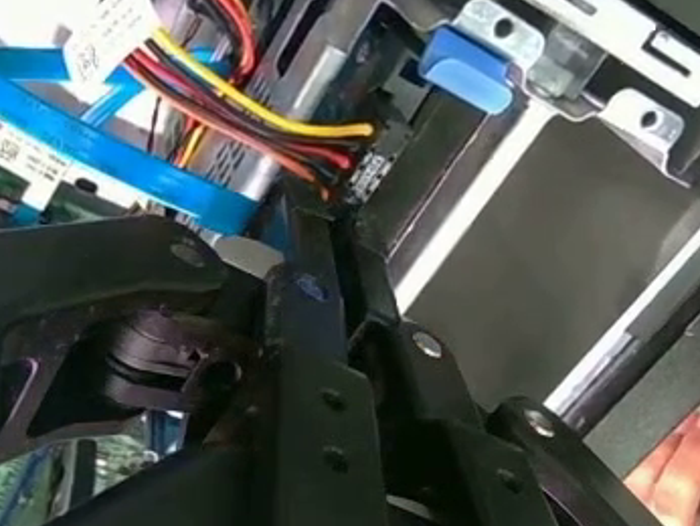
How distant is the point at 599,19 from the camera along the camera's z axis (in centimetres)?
13.5

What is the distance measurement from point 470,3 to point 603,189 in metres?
0.088

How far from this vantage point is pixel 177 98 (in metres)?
0.151

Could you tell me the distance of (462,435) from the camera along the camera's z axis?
0.099 m

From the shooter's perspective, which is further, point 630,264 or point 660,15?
point 630,264

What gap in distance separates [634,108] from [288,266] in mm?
76

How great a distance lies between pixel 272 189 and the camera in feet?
0.519

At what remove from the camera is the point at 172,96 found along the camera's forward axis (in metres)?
0.151

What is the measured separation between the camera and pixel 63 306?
8.7 cm

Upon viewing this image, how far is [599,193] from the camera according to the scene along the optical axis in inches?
8.36

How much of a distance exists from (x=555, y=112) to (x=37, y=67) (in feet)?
0.346

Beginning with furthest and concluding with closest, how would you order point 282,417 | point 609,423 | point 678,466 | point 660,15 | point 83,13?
point 678,466
point 83,13
point 609,423
point 660,15
point 282,417

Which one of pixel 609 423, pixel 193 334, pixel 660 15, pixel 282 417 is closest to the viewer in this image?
pixel 282 417

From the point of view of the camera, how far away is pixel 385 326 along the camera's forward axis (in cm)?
13.4

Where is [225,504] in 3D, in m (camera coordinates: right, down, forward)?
(-0.012, 0.024, 0.078)

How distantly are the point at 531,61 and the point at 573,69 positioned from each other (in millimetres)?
11

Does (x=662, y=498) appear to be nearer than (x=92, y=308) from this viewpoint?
No

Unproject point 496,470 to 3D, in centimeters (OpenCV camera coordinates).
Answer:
(1.7, 2.4, 9.5)

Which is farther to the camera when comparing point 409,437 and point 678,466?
point 678,466

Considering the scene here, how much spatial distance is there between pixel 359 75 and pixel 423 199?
0.028m

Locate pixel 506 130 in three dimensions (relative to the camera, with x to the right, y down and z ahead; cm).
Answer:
(3.0, -2.5, 15.9)

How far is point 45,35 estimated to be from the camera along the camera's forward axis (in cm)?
27.7

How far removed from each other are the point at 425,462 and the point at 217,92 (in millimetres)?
82
